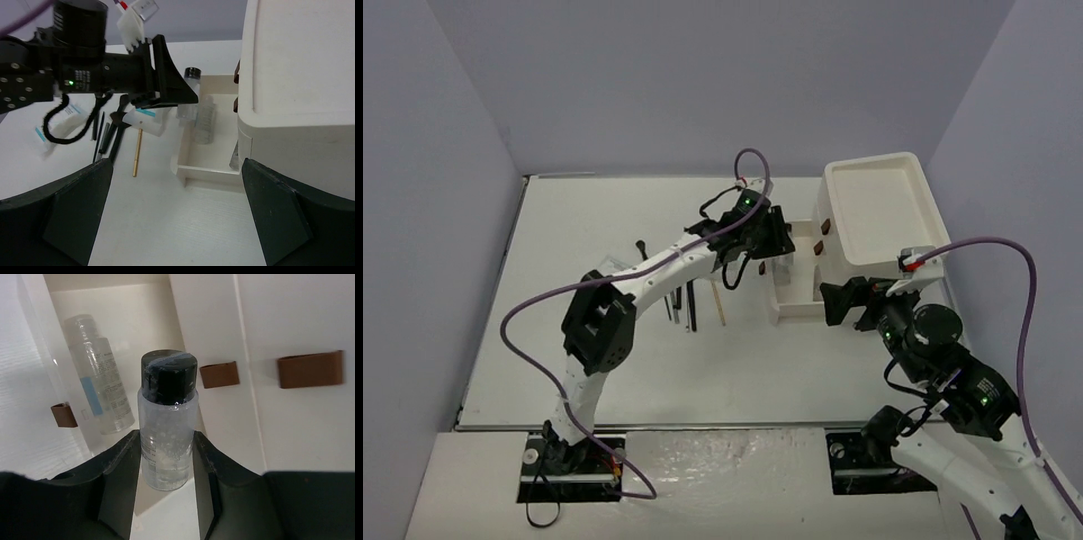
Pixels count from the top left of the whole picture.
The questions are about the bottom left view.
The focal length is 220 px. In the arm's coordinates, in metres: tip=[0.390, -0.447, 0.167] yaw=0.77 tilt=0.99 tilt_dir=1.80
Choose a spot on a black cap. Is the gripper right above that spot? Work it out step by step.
Black cap: at (168, 379)
Going straight down, the gripper lands at: (114, 421)
Error right in the picture ≈ -0.025 m (measured parallel to the ground, though from here the point appears right of the landing spot)
Error up in the picture ≈ 0.036 m
Picture right, in the arm's axes = (cos(yaw), sin(yaw)) = (cos(0.77), sin(0.77)) = (0.718, 0.696)
Picture up, in the arm's axes = (-sin(yaw), cos(yaw)) = (-0.696, 0.718)
Move = error right × picture right + error up × picture up = -0.025 × (0.718, 0.696) + 0.036 × (-0.696, 0.718) = (-0.043, 0.008) m
New position = tip + move = (0.390, -0.447) + (-0.043, 0.008) = (0.347, -0.439) m
Distance to move = √((-0.043)² + 0.008²) = 0.044 m
Lined up (within 0.02 m)? 0.044 ≥ 0.02, so no
